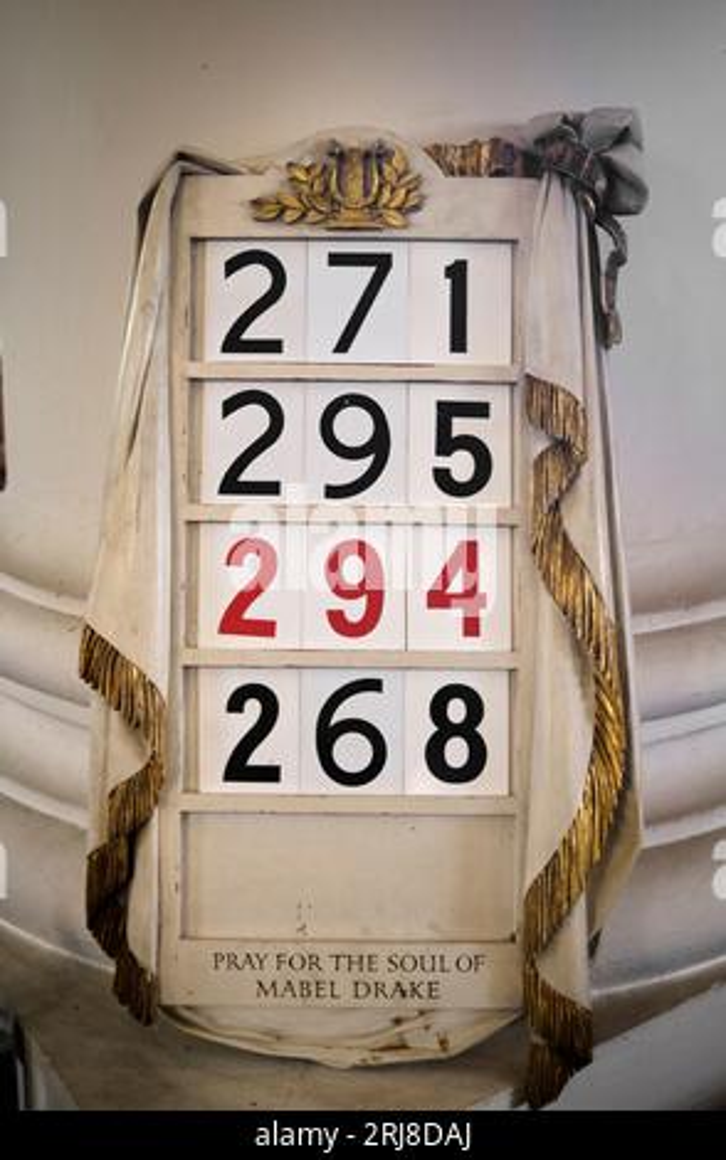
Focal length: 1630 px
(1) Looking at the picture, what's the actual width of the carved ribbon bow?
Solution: 0.3 feet
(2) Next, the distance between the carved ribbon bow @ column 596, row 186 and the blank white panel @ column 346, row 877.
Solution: 2.3 feet
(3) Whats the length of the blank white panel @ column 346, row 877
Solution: 1.0 feet
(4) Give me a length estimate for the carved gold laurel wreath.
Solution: 0.5 feet
